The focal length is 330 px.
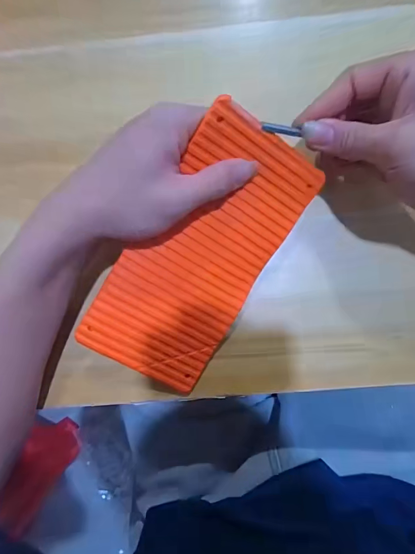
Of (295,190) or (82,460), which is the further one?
(82,460)

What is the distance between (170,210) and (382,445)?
0.311 metres

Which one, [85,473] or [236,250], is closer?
[236,250]

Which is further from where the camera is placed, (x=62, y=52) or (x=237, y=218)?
(x=62, y=52)

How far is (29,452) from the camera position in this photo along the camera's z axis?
0.826m

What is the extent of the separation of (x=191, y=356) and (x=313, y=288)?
0.373 ft

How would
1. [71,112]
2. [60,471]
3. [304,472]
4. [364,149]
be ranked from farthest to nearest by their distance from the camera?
1. [60,471]
2. [71,112]
3. [304,472]
4. [364,149]

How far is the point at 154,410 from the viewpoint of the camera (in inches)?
13.42

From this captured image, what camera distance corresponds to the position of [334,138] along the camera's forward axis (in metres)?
0.216

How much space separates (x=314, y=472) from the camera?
30.9 cm

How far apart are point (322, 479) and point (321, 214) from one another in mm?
239

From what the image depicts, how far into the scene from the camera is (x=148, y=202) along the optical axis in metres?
0.206

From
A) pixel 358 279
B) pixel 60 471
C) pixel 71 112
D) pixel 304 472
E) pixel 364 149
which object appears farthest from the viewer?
pixel 60 471

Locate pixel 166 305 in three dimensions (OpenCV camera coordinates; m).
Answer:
(-0.030, 0.021, 0.250)

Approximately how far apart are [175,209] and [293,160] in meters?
0.091

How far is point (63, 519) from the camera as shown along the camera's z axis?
35.64 inches

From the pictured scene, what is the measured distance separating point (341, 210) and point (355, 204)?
12mm

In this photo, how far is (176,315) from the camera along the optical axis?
0.827 feet

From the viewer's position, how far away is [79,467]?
0.955 m

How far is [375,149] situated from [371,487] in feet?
1.014

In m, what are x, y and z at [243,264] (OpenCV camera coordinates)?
(0.028, -0.009, 0.255)

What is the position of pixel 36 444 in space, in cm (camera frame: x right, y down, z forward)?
(-43.4, 42.4, 84.9)

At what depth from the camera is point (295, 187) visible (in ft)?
0.793
